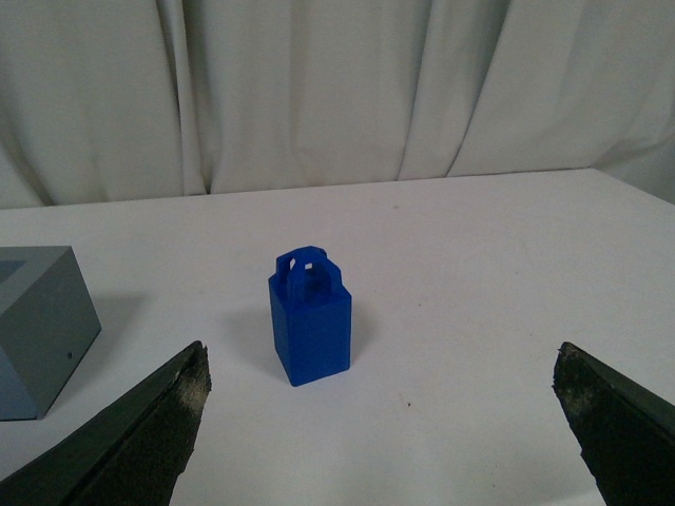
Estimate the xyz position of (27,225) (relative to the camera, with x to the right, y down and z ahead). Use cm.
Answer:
(-39.8, -4.3, 53.4)

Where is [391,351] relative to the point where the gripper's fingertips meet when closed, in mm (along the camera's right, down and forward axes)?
(36, 53, 239)

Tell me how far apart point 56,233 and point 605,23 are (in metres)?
0.75

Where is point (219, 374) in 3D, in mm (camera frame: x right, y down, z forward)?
(-89, 88, 315)

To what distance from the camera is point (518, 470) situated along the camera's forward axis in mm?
250

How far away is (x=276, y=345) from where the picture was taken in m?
0.33

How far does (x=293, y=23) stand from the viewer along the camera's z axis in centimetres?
49.7

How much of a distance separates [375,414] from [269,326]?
127mm

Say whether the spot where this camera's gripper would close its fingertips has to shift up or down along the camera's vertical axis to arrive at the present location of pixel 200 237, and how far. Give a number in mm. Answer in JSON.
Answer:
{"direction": "up", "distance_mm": 47}

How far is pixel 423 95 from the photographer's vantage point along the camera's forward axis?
56.9 cm

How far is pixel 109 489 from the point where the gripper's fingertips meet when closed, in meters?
0.06

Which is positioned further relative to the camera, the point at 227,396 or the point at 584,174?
the point at 584,174

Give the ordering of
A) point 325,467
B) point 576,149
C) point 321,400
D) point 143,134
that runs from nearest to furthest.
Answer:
point 325,467
point 321,400
point 143,134
point 576,149

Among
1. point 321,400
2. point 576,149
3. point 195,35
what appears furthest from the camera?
point 576,149

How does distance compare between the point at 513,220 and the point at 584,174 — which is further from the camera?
the point at 584,174

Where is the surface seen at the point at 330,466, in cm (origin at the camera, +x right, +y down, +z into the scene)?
(-0.4, 12.6, 25.2)

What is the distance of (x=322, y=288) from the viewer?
289 mm

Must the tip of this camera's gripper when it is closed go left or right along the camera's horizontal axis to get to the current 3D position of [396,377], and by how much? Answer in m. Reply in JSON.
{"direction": "right", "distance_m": 0.036}

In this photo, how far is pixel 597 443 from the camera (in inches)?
3.34

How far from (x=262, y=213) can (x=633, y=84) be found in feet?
1.89

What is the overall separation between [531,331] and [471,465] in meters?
0.15

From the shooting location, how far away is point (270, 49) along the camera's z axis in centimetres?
50.5

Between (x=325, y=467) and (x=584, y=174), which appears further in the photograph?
(x=584, y=174)

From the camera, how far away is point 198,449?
26.2cm

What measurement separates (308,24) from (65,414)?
469 millimetres

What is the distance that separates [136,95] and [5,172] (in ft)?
0.66

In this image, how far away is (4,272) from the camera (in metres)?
0.29
